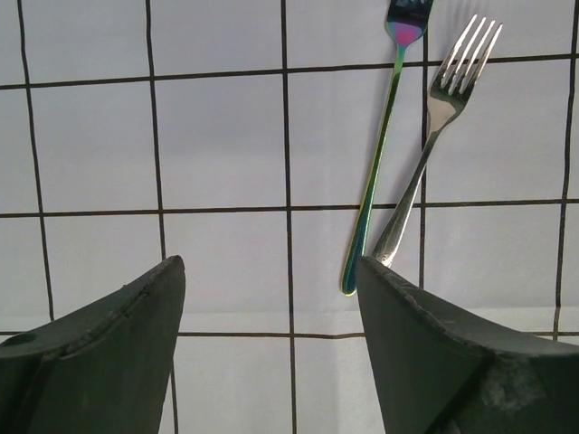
What's the depth to the surface at (x=479, y=261)? Round it. 10 in.
From where this photo was taken, how far away is the surface at (x=29, y=83)? Round it. 9 in.
Estimate, in the real 3D scene, the distance from the surface at (x=59, y=134) to the surface at (x=460, y=162). Round it. 10 in.
